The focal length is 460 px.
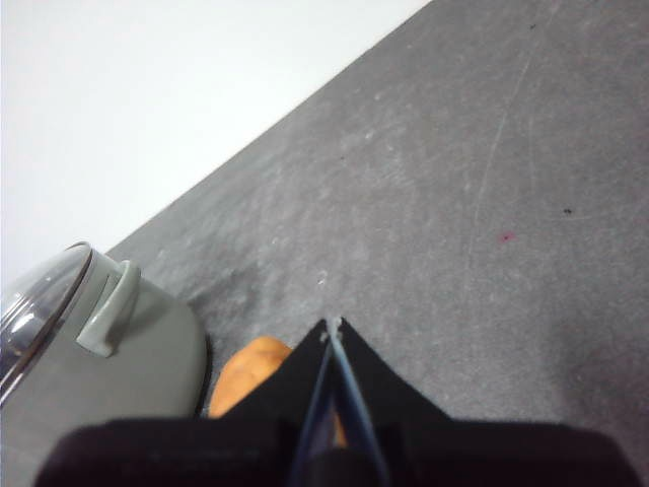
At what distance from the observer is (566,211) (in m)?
0.265

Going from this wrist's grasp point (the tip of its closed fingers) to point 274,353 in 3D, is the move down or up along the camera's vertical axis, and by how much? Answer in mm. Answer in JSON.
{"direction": "down", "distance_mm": 28}

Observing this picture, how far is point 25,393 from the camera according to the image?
27.8 cm

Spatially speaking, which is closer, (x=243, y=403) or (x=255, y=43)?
(x=243, y=403)

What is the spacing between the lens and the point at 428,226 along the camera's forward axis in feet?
1.111

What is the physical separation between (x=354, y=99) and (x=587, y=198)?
403 mm

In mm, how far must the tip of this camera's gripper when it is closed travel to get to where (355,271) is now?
229

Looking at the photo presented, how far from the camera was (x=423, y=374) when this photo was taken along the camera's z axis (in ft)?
0.849

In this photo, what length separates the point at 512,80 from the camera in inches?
15.27

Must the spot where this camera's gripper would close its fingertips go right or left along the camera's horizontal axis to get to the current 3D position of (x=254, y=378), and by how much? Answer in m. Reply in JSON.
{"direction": "left", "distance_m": 0.036}

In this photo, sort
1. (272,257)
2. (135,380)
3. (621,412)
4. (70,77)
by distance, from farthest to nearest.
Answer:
(70,77), (272,257), (135,380), (621,412)

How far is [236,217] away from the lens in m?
0.614

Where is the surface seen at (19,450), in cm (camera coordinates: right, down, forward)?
(-18.8, 12.6, 27.4)

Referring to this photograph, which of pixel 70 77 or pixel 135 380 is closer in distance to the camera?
pixel 135 380

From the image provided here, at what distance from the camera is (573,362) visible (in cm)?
20.9

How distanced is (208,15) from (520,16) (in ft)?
1.504

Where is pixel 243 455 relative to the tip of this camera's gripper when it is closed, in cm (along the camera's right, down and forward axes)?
(-1.0, -0.2, -8.1)

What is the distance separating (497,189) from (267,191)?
35.3 cm

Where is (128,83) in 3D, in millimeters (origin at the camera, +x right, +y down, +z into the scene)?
(-338, -262, 760)

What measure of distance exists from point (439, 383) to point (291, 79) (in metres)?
0.618

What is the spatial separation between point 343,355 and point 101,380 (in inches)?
10.49

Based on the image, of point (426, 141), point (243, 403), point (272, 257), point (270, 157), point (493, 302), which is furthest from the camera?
point (270, 157)

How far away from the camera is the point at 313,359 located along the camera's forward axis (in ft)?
0.332

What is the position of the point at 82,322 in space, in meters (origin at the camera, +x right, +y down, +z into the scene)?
(-0.170, 0.054, 0.313)

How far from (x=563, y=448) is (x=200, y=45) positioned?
2.559 ft

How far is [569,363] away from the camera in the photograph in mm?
210
